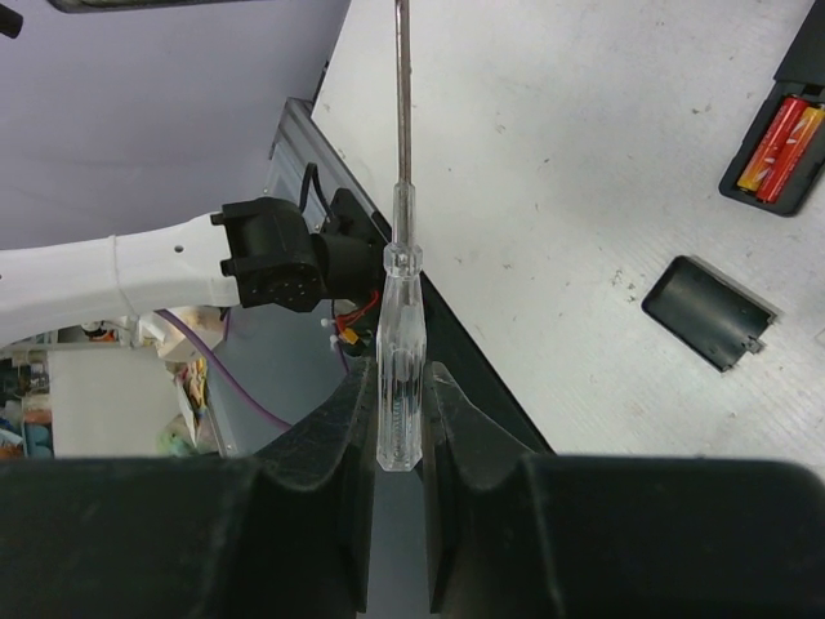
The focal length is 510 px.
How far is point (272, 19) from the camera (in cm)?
58.3
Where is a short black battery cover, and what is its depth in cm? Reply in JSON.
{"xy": [707, 315], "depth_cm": 26.6}
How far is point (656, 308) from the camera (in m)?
0.286
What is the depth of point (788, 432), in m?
0.243
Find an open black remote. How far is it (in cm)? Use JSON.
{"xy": [801, 52], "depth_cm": 22.8}
